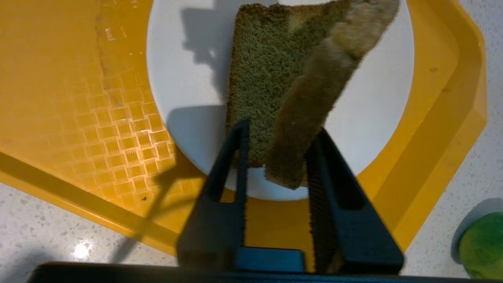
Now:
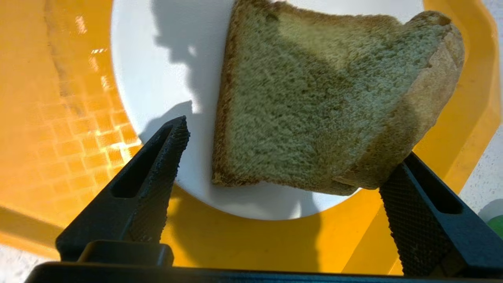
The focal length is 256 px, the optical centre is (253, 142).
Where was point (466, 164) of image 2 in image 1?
[453, 161]
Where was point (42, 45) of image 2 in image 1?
[92, 48]
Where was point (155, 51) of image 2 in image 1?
[181, 53]
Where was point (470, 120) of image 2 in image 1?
[458, 120]
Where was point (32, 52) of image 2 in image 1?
[84, 53]
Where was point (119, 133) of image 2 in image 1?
[147, 121]
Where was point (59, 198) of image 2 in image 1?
[98, 173]
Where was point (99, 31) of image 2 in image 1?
[136, 37]
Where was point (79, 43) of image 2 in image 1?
[121, 46]
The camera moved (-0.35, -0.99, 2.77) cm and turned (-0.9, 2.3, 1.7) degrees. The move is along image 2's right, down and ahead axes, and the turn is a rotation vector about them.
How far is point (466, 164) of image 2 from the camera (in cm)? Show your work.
Match in image 1: (453, 161)
Lens distortion: small
Corrected for the turn = (453, 161) rotated by (0.9, -2.3, -1.7) degrees = (437, 151)
Shift in x = 437 - 466 = -29 px
Pixels from centre = 437 - 253 = 184 px
Depth = (focal length * move right - pixels from centre * move ahead) / shift = (256 * (-0.35) - 184 * 2.77) / (-29) = (-89.6 - 509.68) / (-29) = -599.28 / (-29) = 20.7 cm
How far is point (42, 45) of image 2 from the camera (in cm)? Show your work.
Match in image 1: (92, 48)
Lens distortion: small
Corrected for the turn = (92, 48) rotated by (0.9, -2.3, -1.7) degrees = (73, 46)
Shift in x = 73 - 42 = 31 px
Pixels from centre = 73 - 253 = -180 px
Depth = (focal length * move right - pixels from centre * move ahead) / shift = (256 * (-0.35) - (-180) * 2.77) / 31 = (-89.6 - (-498.6)) / 31 = 409 / 31 = 13.2 cm
